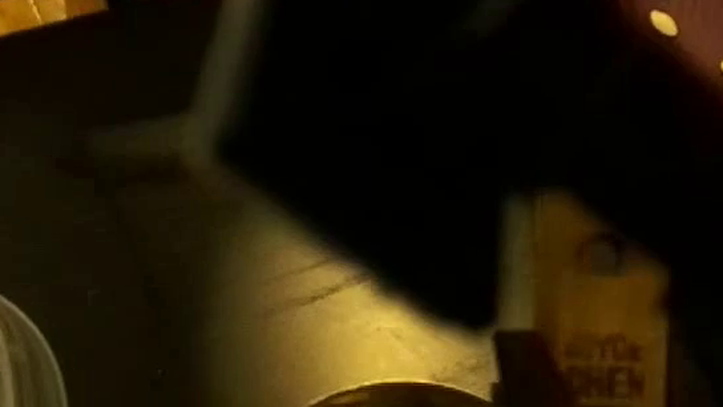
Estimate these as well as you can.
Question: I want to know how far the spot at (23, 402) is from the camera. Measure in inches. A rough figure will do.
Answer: Somewhere near 12 inches.

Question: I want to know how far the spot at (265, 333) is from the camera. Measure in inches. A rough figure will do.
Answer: Somewhere near 16 inches.

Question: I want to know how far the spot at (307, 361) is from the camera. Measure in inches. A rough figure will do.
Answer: Somewhere near 16 inches.

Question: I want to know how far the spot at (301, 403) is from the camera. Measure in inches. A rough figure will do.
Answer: Somewhere near 16 inches.

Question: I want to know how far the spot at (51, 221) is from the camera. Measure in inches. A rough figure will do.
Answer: Somewhere near 18 inches.

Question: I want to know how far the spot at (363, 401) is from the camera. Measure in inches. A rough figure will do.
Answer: Somewhere near 13 inches.

